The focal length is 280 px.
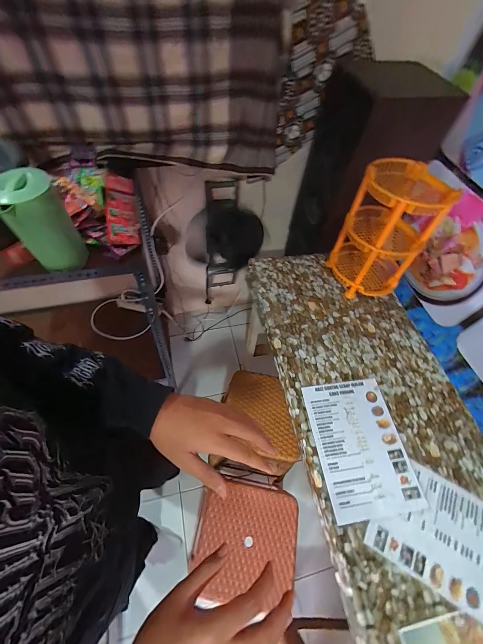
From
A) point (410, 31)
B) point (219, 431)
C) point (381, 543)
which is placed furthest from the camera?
point (410, 31)

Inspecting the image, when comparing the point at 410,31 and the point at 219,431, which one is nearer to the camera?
the point at 219,431

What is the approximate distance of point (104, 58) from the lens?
64.5cm

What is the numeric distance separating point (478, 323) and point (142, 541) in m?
1.56

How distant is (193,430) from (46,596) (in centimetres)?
18.6

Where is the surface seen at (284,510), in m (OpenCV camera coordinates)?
(0.132, 0.575, 0.842)

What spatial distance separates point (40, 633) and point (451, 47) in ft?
5.55

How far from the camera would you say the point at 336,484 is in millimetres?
617

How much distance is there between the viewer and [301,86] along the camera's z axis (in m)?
0.91

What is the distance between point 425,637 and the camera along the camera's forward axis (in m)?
0.51

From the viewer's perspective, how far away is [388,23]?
88.4 centimetres

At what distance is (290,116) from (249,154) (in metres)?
0.23

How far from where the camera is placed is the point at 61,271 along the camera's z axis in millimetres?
621

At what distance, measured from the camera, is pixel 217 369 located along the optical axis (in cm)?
168.0

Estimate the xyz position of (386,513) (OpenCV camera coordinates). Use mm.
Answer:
(313, 413, 594)

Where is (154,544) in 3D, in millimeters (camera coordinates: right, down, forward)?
(-359, 913, 1131)

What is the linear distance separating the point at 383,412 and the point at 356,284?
383 millimetres

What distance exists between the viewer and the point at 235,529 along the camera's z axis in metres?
0.81

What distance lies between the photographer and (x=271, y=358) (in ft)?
5.49

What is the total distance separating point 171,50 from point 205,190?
439mm

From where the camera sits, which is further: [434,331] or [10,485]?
[434,331]

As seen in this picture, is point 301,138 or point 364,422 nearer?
point 364,422

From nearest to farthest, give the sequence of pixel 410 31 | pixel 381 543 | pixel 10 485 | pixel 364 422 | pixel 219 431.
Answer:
pixel 10 485, pixel 219 431, pixel 381 543, pixel 364 422, pixel 410 31
